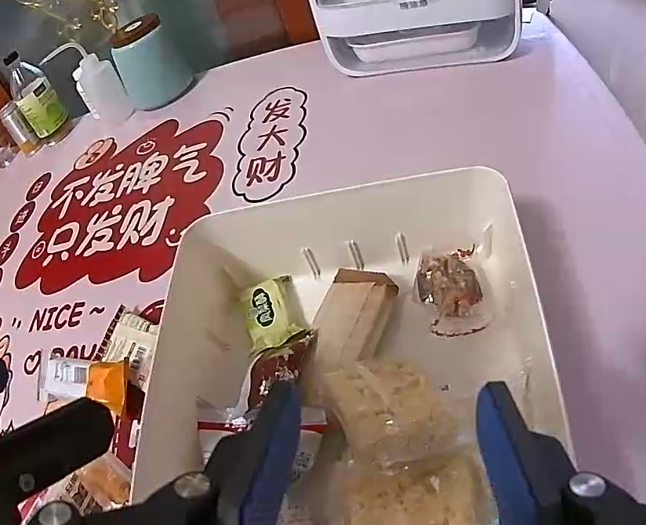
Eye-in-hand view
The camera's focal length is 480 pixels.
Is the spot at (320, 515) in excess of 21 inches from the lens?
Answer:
no
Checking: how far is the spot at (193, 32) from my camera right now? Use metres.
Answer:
0.754 metres
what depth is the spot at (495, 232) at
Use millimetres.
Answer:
337 millimetres
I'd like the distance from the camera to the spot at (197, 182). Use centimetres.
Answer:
55.1 centimetres
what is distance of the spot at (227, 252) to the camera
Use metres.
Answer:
0.389 metres
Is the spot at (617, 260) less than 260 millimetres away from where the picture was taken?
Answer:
no
